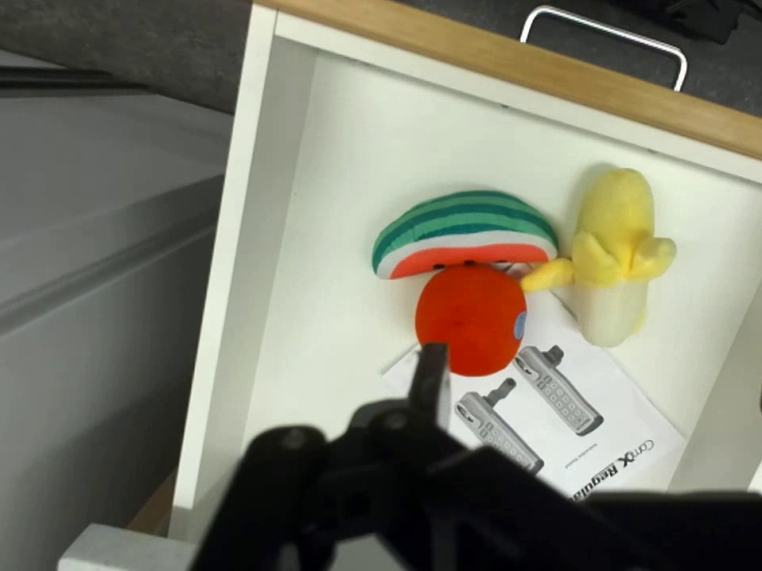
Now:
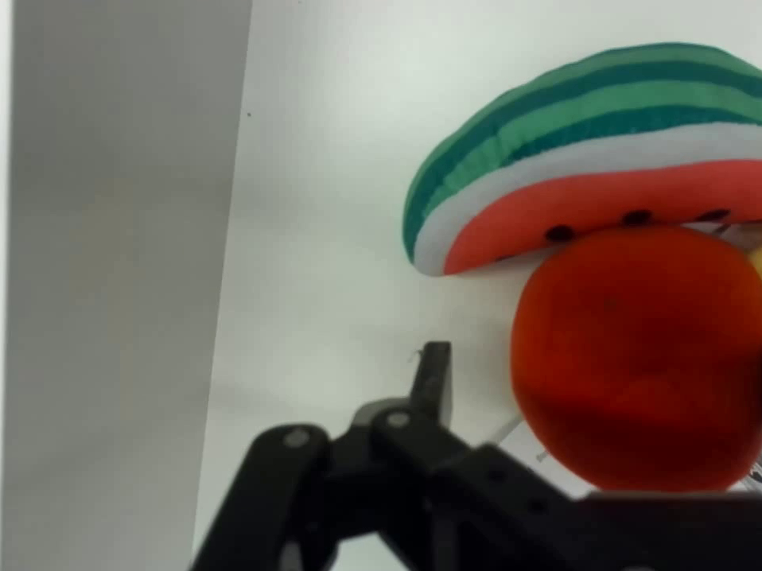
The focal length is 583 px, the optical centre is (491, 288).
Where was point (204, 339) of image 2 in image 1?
[268, 302]
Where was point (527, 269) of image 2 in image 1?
[428, 275]
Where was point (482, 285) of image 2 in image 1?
[407, 281]
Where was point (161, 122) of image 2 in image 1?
[269, 213]
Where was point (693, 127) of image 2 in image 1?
[487, 232]
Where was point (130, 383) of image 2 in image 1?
[248, 323]
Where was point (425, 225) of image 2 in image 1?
[382, 261]
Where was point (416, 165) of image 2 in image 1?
[377, 225]
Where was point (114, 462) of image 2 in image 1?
[240, 357]
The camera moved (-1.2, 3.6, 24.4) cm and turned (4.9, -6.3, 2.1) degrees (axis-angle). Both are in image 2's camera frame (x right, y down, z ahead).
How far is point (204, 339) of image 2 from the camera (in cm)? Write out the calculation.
Same point in image 1: (268, 302)
Lens distortion: small
With the camera's turn undone = (268, 302) rotated by (-4.9, 6.3, -2.1) degrees = (339, 358)
Shift in x = 339 − 204 = 135 px
Pixels from centre = 339 − 491 = -152 px
Depth = (focal length × move right − pixels from centre × move ahead) ÷ shift = (583 × (-1.2) − (-152) × 24.4) ÷ 135 = (-699.6 − (-3708.8)) ÷ 135 = 3009.2 ÷ 135 = 22.3 cm
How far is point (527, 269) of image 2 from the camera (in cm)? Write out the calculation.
Same point in image 1: (428, 275)
Lens distortion: small
With the camera's turn undone = (428, 275) rotated by (-4.9, 6.3, -2.1) degrees = (493, 326)
Shift in y = 326 − 269 = 57 px
Pixels from centre = 326 − 288 = 38 px
Depth = (focal length × move down − pixels from centre × move ahead) ÷ shift = (583 × 3.6 − 38 × 24.4) ÷ 57 = (2098.8 − 927.2) ÷ 57 = 1171.6 ÷ 57 = 20.6 cm
